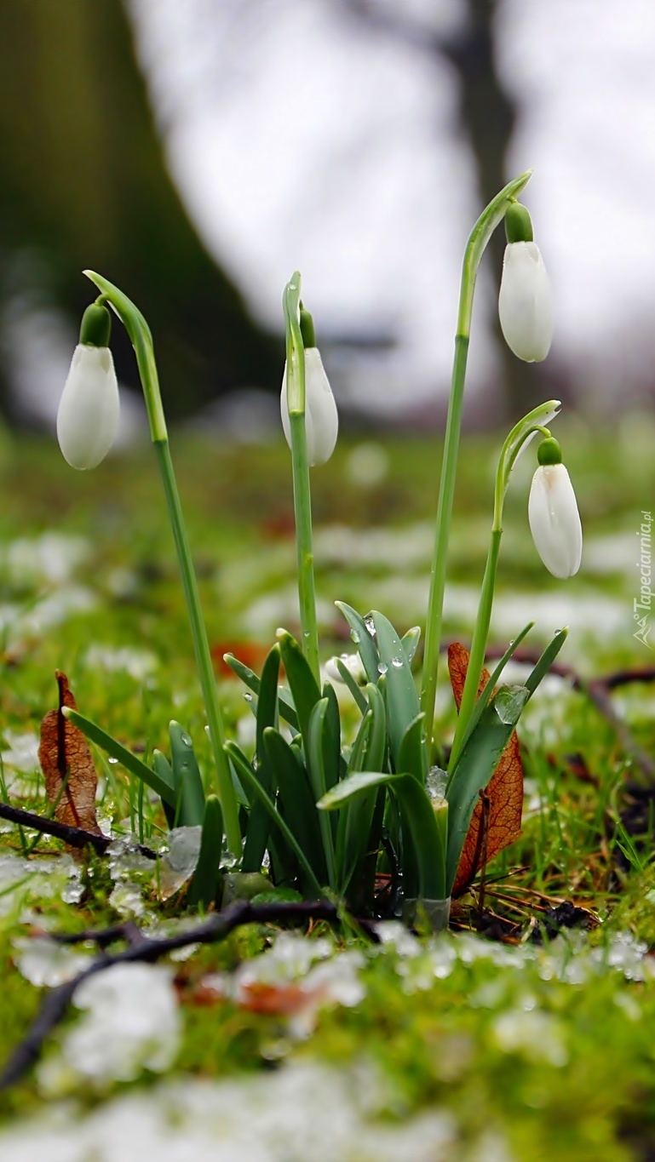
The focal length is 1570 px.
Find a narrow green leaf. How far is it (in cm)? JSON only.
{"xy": [263, 766], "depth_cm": 25.8}
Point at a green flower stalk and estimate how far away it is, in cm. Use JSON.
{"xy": [181, 545], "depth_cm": 25.3}
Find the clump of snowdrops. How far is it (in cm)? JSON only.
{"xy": [301, 735], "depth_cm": 25.9}
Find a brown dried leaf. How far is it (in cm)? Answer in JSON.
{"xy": [495, 790], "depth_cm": 27.3}
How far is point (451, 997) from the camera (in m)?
0.223
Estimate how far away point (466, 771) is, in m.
0.260
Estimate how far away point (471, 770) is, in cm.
25.9
